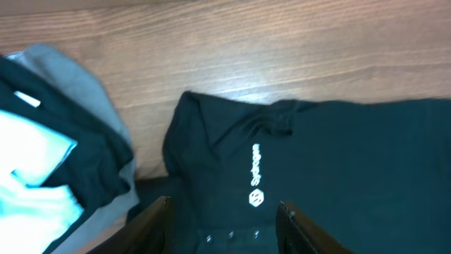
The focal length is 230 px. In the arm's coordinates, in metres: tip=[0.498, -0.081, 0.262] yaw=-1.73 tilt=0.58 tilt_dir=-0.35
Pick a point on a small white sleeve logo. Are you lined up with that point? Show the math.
Small white sleeve logo: at (256, 196)
Spot straight below the gripper: (203, 167)
Error right in the image ≈ 0.083 m
Error up in the image ≈ -0.045 m
Image right, in the arm's axes = (cos(yaw), sin(yaw)) = (cos(-1.73), sin(-1.73)) = (-0.159, -0.987)
Image up, in the arm's axes = (-sin(yaw), cos(yaw)) = (0.987, -0.159)
Move = error right × image right + error up × image up = 0.083 × (-0.159, -0.987) + (-0.045) × (0.987, -0.159) = (-0.058, -0.075) m
Target = tip + move = (0.498, -0.081) + (-0.058, -0.075) = (0.440, -0.156) m
Distance to move = √((-0.058)² + (-0.075)²) = 0.095 m
Lined up (within 0.02 m)? 0.095 ≥ 0.02, so no
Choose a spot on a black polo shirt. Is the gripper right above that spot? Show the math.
Black polo shirt: at (349, 159)
Spot straight below the gripper: (203, 167)
Error right in the image ≈ 0.247 m
Error up in the image ≈ 0.014 m
Image right, in the arm's axes = (cos(yaw), sin(yaw)) = (cos(-1.73), sin(-1.73)) = (-0.159, -0.987)
Image up, in the arm's axes = (-sin(yaw), cos(yaw)) = (0.987, -0.159)
Move = error right × image right + error up × image up = 0.247 × (-0.159, -0.987) + 0.014 × (0.987, -0.159) = (-0.025, -0.246) m
Target = tip + move = (0.498, -0.081) + (-0.025, -0.246) = (0.473, -0.327) m
Distance to move = √((-0.025)² + (-0.246)²) = 0.247 m
Lined up (within 0.02 m)? 0.247 ≥ 0.02, so no
